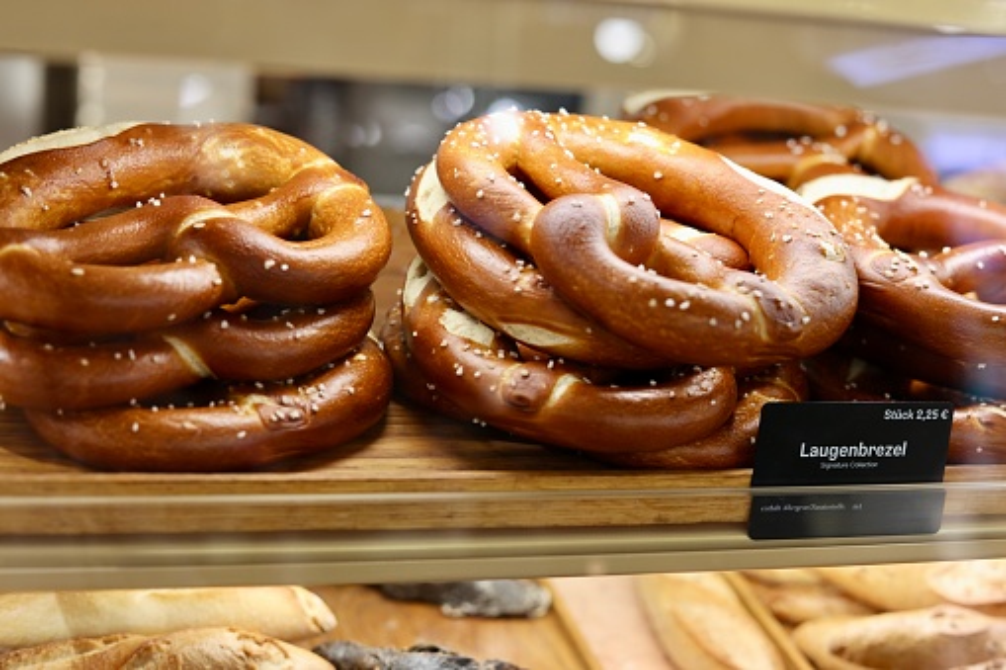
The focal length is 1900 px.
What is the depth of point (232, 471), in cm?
69.4
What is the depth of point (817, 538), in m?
0.74
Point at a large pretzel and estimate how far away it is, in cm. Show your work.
Position in the image: (623, 246)
Opposite edges: (421, 174), (852, 309)
Span in pixels = sqrt((852 - 421)^2 + (309 - 174)^2) = 452 px
Real span ≈ 17.5 cm
Depth = focal length * real span / span in pixels = 1900 * 17.5 / 452 = 73.6 cm
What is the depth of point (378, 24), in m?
0.55
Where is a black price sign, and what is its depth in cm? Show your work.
Position in the image: (850, 469)
Opposite edges: (752, 483), (945, 457)
Span in pixels = sqrt((945 - 752)^2 + (483 - 457)^2) = 195 px
Real span ≈ 7.6 cm
Depth = focal length * real span / span in pixels = 1900 * 7.6 / 195 = 74.1 cm
